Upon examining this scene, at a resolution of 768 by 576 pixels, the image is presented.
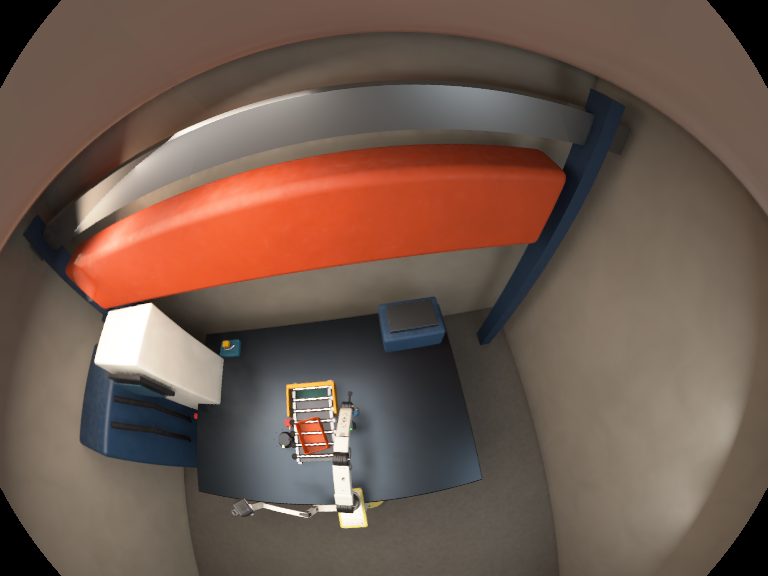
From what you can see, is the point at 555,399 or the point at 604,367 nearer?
the point at 604,367

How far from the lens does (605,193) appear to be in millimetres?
1123

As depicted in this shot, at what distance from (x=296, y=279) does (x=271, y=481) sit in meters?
1.570

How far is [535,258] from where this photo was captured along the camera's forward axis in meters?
1.562

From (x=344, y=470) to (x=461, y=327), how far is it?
2178 mm

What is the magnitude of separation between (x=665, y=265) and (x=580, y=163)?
71.1 cm

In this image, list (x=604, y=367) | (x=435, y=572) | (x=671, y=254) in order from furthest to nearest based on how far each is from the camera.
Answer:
(x=435, y=572), (x=604, y=367), (x=671, y=254)

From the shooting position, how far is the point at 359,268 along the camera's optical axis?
2.057 m

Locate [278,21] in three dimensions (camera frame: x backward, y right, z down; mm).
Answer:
(-67, -48, -122)

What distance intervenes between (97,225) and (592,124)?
320.6cm

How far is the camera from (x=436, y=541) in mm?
1584

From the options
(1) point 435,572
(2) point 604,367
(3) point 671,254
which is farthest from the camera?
(1) point 435,572

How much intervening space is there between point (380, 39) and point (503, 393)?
3034mm

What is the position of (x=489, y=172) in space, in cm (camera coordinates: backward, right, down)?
(-90.9, 41.9, -45.9)

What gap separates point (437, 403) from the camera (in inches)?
64.72

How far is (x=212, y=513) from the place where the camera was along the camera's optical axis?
1.623 metres

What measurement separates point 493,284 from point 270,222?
229.8cm

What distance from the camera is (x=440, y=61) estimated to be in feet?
2.862

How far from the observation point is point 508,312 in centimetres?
213.7

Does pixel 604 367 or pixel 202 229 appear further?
pixel 604 367

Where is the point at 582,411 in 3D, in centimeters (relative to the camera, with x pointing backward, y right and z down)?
(-147.4, 156.6, 97.4)

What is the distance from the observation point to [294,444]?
1.433 metres

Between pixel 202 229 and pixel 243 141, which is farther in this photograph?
pixel 202 229
